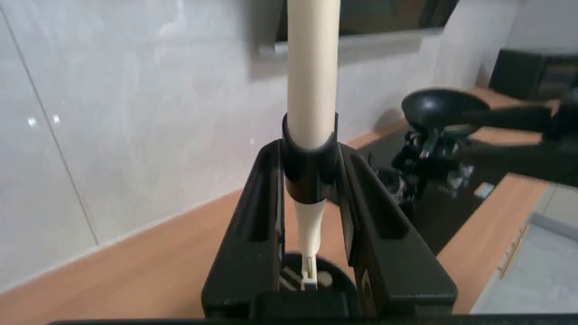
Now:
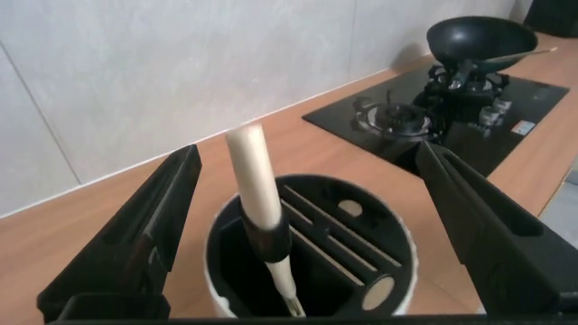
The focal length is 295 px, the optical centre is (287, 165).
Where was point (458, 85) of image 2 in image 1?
[426, 154]
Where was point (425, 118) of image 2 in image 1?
[401, 181]
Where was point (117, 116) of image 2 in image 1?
[136, 186]
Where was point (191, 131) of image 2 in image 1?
[197, 195]
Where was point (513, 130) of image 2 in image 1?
[475, 193]
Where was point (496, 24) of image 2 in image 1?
[459, 96]
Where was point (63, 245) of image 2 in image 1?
[88, 306]
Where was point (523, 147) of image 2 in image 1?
[483, 209]
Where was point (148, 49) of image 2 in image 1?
[165, 131]
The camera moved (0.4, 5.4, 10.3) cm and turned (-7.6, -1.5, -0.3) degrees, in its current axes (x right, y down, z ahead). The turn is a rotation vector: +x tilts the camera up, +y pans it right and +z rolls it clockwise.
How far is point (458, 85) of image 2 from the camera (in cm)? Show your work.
Match in image 1: (426, 154)
Lens distortion: small
With the camera's turn undone = (426, 154) rotated by (7.6, 1.5, 0.3) degrees = (438, 115)
Parallax in y = 115 - 85 = 30 px
Pixels from centre = 115 - 165 = -50 px
Depth = (focal length * move down - pixels from centre * move ahead) / parallax = (295 * 5.4 - (-50) * 10.3) / 30 = (1593 - (-515)) / 30 = 2108 / 30 = 70.3 cm
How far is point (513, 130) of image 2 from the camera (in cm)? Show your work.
Match in image 1: (475, 193)
Lens distortion: small
With the camera's turn undone = (475, 193) rotated by (7.6, 1.5, 0.3) degrees = (485, 155)
Parallax in x = 485 - 513 = -28 px
Pixels from centre = 485 - 287 = 198 px
Depth = (focal length * move right - pixels from centre * move ahead) / parallax = (295 * 0.4 - 198 * 10.3) / (-28) = (118 - 2039.4) / (-28) = -1921.4 / (-28) = 68.6 cm
